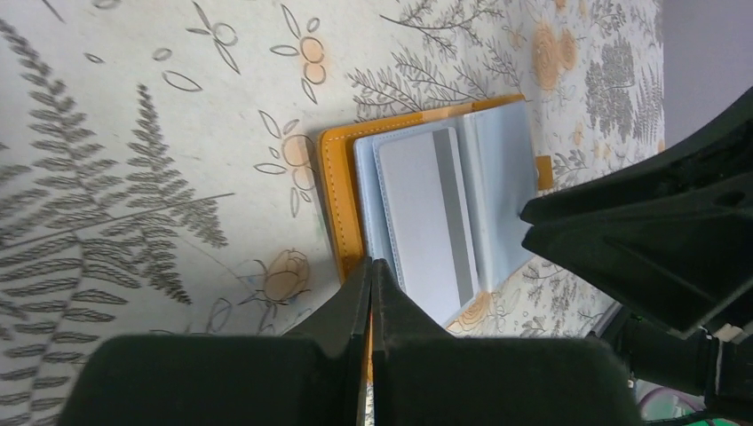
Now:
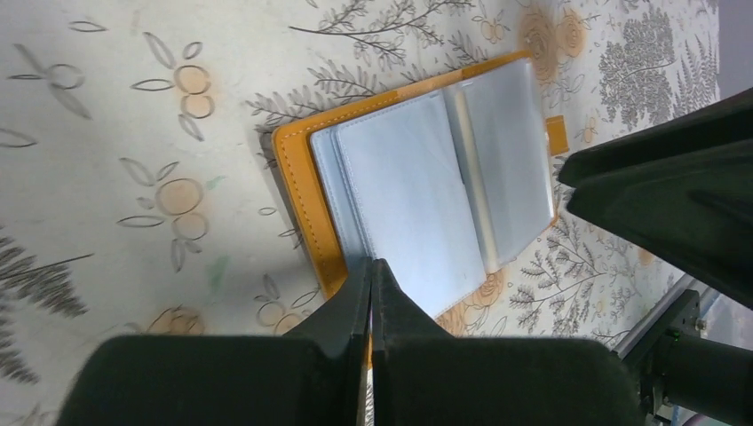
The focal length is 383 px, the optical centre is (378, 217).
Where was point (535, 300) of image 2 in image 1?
[540, 277]
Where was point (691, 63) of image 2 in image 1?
[645, 87]
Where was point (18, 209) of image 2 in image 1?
[185, 146]
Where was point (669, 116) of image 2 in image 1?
[631, 130]
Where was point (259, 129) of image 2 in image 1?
[356, 99]
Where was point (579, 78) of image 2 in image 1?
[572, 88]
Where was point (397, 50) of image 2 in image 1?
[451, 46]
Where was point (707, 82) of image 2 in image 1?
[655, 105]
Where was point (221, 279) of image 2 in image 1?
[324, 228]
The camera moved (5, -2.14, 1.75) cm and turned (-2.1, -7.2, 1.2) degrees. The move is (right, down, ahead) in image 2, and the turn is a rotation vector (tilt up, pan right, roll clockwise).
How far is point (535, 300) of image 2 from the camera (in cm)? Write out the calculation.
Match in image 1: (540, 277)
Lens distortion: small
With the camera's turn undone = (540, 277) rotated by (2.1, 7.2, -1.2) degrees = (600, 262)
Disparity in x = 600 - 535 = 65 px
Pixels from centre = 600 - 378 = 222 px
Depth = (focal length * move right - pixels from centre * move ahead) / disparity = (383 * 5 - 222 * 1.75) / 65 = (1915 - 388.5) / 65 = 1526.5 / 65 = 23.5 cm
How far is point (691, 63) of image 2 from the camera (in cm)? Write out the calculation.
Match in image 1: (645, 87)
Lens distortion: small
With the camera's turn undone = (645, 87) rotated by (2.1, 7.2, -1.2) degrees = (725, 50)
Disparity in x = 725 - 691 = 34 px
Pixels from centre = 725 - 378 = 347 px
Depth = (focal length * move right - pixels from centre * move ahead) / disparity = (383 * 5 - 347 * 1.75) / 34 = (1915 - 607.25) / 34 = 1307.75 / 34 = 38.5 cm
